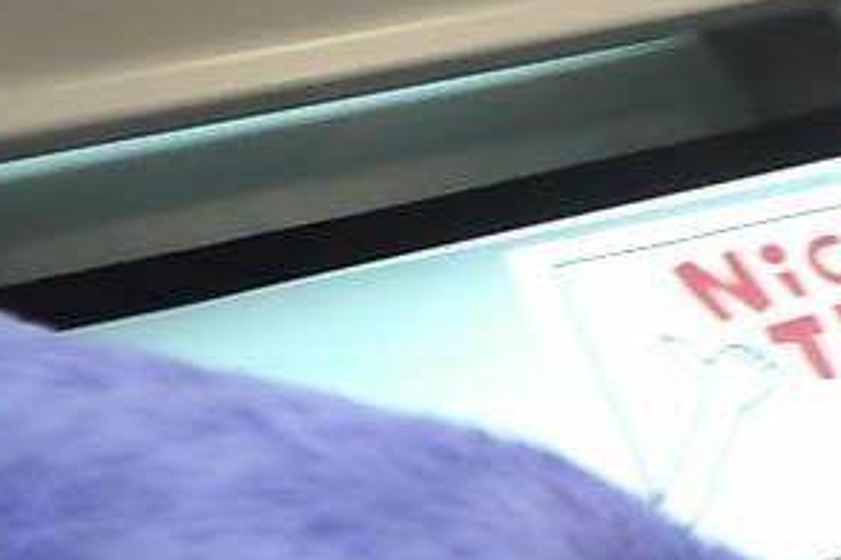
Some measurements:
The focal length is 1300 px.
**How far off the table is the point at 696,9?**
0.0 centimetres.

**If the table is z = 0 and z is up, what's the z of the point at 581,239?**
2.2 centimetres.

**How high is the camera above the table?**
20.5 centimetres.

